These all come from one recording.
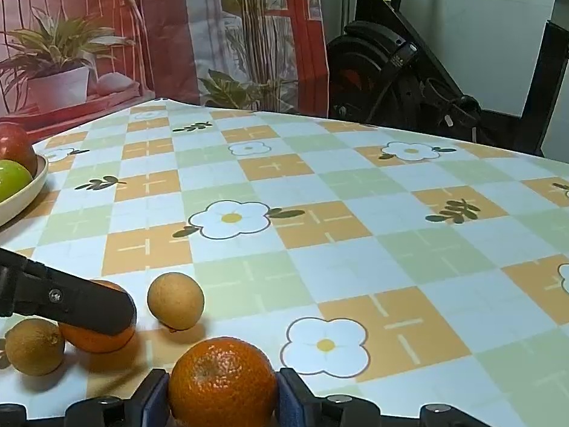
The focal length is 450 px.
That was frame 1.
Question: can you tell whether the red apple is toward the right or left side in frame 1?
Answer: Left.

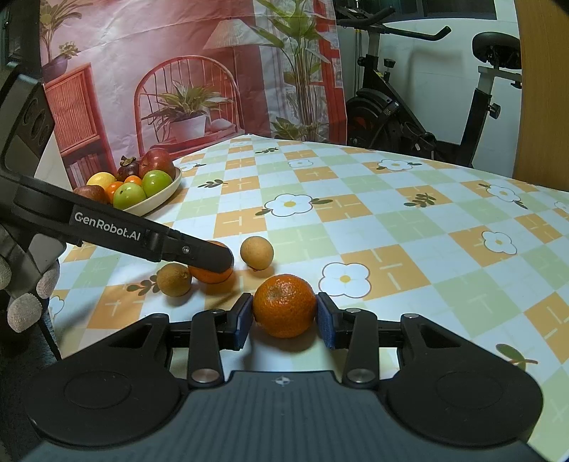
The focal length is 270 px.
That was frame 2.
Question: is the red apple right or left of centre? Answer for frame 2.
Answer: Left.

